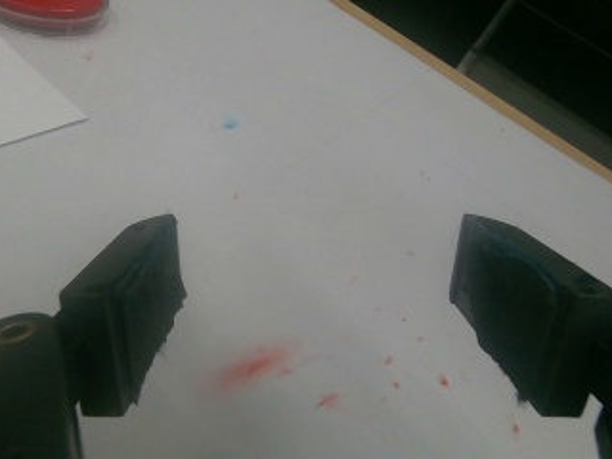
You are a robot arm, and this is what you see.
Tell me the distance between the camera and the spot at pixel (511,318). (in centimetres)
Approximately 8.2 cm.
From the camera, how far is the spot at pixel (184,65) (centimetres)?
Approximately 27.2 cm.
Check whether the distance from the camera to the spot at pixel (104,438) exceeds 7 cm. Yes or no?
Yes.
